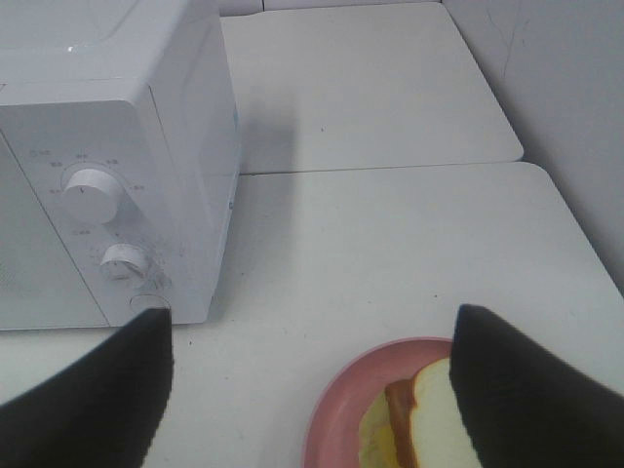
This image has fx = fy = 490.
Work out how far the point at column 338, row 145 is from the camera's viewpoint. Somewhere near 68.9 centimetres.
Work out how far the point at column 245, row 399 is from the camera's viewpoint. Somewhere near 42.1 centimetres.
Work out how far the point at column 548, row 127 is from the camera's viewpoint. Somewhere near 63.9 centimetres.
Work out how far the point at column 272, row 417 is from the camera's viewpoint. Somewhere near 40.7 centimetres.
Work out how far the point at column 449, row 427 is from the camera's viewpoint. Somewhere near 34.4 centimetres.
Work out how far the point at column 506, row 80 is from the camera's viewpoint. Somewhere near 75.6 centimetres.
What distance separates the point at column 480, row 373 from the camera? Somewhere near 10.5 centimetres.
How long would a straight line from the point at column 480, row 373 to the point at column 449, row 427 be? Best guess: 27.2 centimetres.
